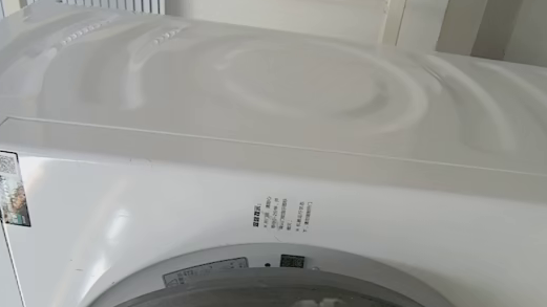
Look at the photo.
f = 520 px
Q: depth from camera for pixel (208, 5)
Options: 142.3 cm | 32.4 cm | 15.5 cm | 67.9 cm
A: 142.3 cm
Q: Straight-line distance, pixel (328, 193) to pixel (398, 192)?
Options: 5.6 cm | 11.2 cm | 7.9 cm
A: 5.6 cm
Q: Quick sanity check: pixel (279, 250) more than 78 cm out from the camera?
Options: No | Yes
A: No
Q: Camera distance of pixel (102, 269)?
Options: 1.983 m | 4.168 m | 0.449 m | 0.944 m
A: 0.449 m
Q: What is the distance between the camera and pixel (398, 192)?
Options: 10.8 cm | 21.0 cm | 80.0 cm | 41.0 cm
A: 41.0 cm
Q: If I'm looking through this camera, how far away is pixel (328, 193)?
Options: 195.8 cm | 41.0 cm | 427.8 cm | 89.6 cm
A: 41.0 cm
